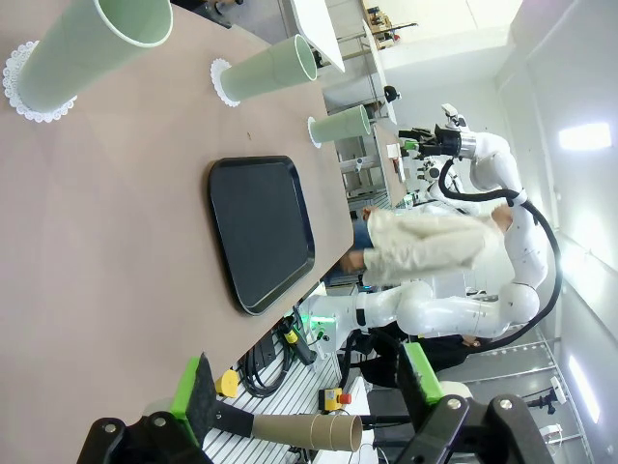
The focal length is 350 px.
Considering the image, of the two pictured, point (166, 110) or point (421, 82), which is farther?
point (421, 82)

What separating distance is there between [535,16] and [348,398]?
4.148 meters

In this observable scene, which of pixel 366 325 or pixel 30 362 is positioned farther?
pixel 366 325

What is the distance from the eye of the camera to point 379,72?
3.330 metres

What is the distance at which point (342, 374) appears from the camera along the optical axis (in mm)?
1309

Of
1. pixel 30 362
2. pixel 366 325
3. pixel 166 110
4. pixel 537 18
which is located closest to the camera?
pixel 30 362

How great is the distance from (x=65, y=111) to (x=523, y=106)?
4981mm

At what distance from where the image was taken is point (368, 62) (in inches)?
139.12

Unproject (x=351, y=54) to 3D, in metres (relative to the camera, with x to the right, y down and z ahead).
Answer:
(0.492, -2.028, 3.586)

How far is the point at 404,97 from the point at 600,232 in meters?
3.479

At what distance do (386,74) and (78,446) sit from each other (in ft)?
13.966

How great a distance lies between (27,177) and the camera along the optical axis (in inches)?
9.87

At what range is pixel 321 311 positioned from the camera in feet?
3.542

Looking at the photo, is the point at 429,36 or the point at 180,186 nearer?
the point at 180,186

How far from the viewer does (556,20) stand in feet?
7.694

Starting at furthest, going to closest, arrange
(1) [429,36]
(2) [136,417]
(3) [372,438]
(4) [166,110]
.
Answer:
(1) [429,36] > (3) [372,438] > (4) [166,110] > (2) [136,417]

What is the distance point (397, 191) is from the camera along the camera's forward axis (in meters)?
2.665

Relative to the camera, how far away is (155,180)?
0.417 metres

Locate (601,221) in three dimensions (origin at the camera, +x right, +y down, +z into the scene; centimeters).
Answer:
(285.3, -11.9, 253.3)

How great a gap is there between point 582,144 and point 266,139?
137.21 inches

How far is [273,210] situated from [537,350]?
4605 millimetres

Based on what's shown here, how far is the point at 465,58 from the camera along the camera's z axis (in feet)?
10.928

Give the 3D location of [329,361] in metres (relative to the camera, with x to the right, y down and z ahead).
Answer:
(0.081, 0.460, 1.212)
